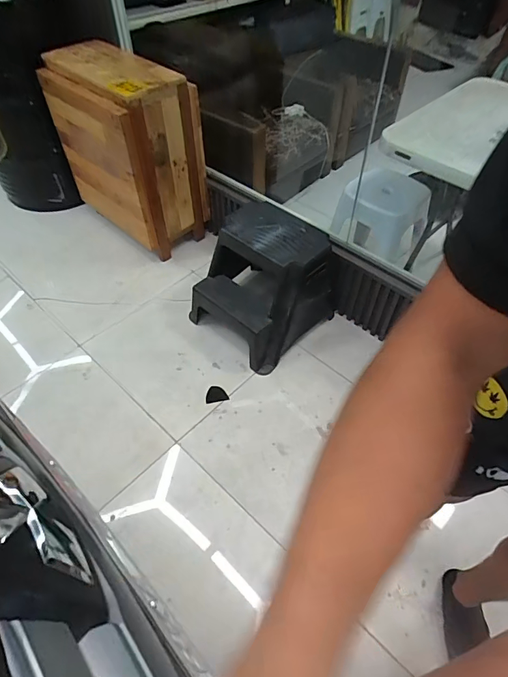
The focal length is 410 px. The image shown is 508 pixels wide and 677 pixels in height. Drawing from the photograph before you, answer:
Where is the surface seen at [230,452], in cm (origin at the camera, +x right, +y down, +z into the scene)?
(-7.7, 38.1, 138.1)

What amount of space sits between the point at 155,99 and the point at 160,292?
0.753 meters

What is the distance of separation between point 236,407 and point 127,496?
457 millimetres

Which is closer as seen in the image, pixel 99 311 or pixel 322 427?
pixel 322 427

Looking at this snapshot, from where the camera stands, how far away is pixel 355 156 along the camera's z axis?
2.550 meters

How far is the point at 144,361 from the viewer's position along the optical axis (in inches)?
63.05

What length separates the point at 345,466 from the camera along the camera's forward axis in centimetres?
26.4

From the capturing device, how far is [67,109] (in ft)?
5.454

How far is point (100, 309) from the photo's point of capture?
1.796m

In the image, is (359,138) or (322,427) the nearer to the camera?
(322,427)

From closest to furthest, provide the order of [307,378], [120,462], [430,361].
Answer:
[430,361] < [120,462] < [307,378]

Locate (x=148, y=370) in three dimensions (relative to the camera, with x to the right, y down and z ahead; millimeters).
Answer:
(-404, 122, 1581)

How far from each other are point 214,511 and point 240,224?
961 mm

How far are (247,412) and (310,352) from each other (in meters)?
0.361

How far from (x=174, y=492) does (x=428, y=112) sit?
1.444 meters

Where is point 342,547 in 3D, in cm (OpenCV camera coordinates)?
(5.0, 11.8, 23.5)

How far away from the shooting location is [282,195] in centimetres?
222.8

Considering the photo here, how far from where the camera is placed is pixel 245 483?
1.314 meters

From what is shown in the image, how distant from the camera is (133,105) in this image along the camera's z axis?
1.399 m

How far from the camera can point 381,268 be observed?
1.574 meters

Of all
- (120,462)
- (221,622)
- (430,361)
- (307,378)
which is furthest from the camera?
(307,378)

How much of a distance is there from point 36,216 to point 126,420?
5.111ft

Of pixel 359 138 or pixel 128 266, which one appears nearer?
pixel 128 266
